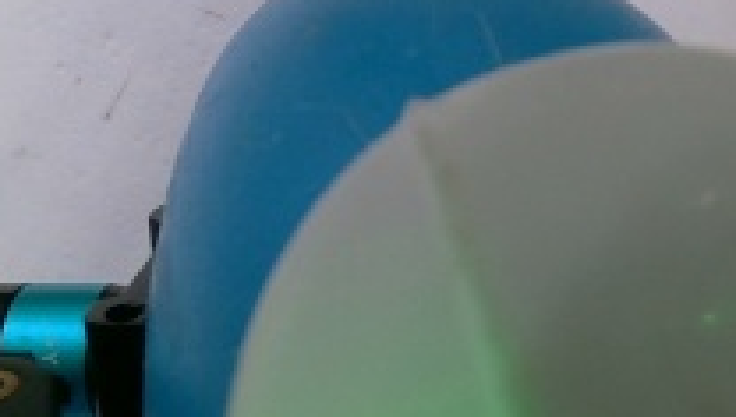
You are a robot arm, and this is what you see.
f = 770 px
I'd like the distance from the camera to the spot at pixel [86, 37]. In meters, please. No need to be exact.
approximately 0.24 meters
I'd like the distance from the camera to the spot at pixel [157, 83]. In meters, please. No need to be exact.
approximately 0.23 meters
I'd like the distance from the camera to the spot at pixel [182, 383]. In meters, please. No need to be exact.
approximately 0.08 meters
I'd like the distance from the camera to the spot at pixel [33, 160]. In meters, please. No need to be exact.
approximately 0.22 meters
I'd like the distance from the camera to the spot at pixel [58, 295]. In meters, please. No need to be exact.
approximately 0.10 meters
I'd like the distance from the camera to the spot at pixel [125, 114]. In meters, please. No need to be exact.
approximately 0.23 meters
